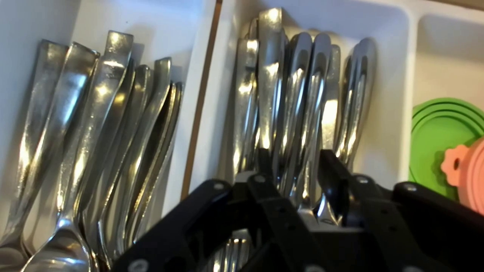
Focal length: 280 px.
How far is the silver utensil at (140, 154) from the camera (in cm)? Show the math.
Actual span: about 12.5 cm
Edges: (117, 241), (166, 57)
Apparent span = sqrt((166 - 117)^2 + (241 - 57)^2) = 190 px
Depth = focal length * actual span / apparent span = 280 * 12.5 / 190 = 18.4 cm
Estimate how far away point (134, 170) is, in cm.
17.8
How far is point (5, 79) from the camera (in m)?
0.170
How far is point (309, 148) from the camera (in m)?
0.192
